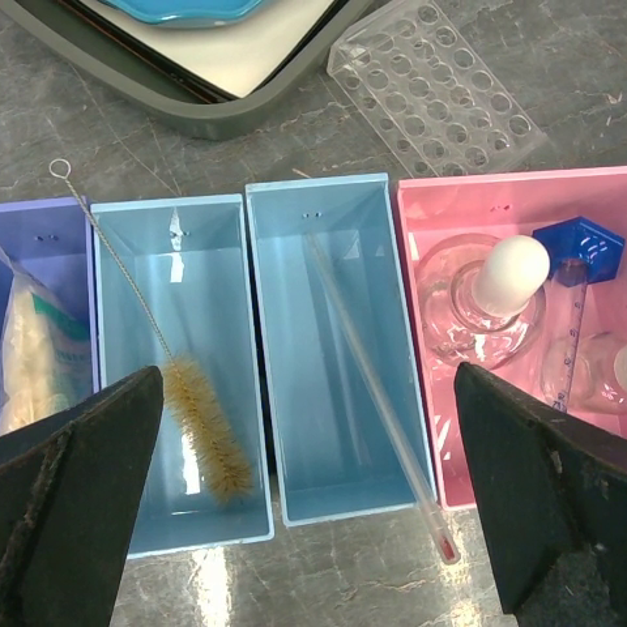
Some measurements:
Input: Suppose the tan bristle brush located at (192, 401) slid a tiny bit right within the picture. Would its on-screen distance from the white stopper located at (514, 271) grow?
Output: no
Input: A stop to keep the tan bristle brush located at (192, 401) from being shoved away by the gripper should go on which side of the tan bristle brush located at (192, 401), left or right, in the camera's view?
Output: left
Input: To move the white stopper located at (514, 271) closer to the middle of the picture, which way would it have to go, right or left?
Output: left
